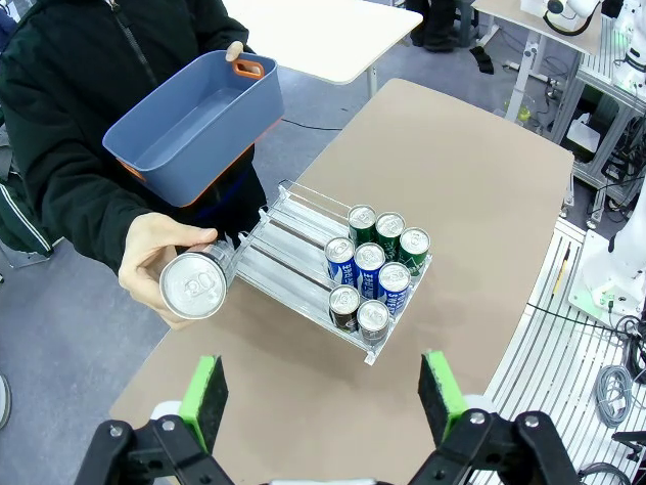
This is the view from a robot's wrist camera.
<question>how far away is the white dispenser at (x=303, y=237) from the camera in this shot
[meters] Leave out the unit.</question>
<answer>0.800</answer>
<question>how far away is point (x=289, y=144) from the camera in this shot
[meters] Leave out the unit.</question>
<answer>2.231</answer>
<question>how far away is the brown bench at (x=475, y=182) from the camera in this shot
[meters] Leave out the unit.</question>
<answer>0.822</answer>
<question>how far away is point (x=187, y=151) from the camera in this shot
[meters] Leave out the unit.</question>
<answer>0.472</answer>
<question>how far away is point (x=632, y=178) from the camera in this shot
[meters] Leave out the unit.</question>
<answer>1.528</answer>
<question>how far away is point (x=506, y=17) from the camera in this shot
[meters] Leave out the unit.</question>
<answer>1.246</answer>
